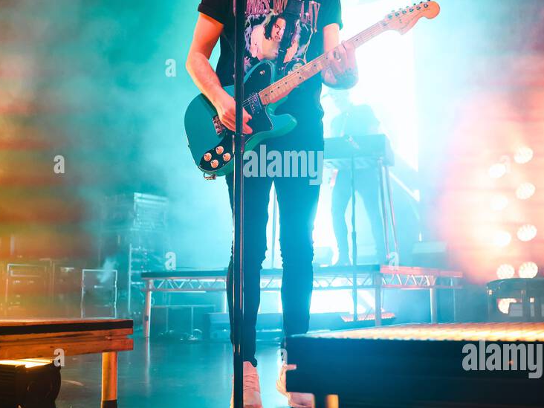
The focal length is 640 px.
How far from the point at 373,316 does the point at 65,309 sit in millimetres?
3844

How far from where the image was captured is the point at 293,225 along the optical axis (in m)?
2.34

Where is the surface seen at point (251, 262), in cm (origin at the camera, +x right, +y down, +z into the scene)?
(-7, 21, 231)

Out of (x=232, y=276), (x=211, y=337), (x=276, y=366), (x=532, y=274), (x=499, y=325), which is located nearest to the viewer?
(x=499, y=325)

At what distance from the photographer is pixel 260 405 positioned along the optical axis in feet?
7.33

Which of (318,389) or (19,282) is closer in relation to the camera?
(318,389)

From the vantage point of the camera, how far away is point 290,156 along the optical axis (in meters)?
2.34

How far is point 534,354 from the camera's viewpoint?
3.76ft

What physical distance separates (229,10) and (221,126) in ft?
1.42

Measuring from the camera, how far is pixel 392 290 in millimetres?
8456

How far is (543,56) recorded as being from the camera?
28.4 feet

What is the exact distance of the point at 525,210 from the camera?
27.9 ft

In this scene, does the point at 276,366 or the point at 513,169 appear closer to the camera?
the point at 276,366

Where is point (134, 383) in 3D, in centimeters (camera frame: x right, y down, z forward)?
(-68, 89, 318)

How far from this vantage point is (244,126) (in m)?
2.17

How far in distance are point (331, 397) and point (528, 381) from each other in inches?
15.8

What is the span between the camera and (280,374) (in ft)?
8.72

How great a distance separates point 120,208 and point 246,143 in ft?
20.7

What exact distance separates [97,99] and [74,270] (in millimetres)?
2480

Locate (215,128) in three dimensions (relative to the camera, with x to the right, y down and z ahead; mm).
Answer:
(-216, -286, 2421)

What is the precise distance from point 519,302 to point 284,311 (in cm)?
596

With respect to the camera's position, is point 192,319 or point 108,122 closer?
point 192,319

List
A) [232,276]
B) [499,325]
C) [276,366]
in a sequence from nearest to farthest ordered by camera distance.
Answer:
1. [499,325]
2. [232,276]
3. [276,366]
